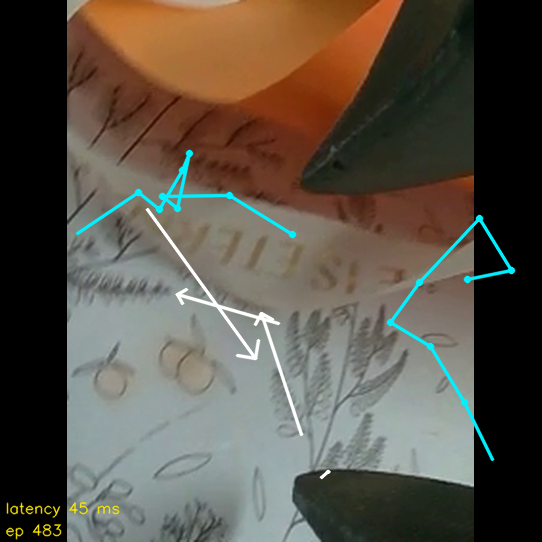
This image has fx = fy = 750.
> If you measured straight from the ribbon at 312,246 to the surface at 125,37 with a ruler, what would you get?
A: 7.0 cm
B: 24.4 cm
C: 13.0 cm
A
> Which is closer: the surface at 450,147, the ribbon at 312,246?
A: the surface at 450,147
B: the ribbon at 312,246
A
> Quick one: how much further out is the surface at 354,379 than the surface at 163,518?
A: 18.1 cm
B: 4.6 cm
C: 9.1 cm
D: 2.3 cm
B
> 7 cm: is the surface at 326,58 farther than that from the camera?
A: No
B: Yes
B
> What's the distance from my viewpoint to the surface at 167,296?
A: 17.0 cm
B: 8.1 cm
A
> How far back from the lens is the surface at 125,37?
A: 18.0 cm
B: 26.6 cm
A
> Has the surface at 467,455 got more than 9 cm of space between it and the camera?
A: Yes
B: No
A
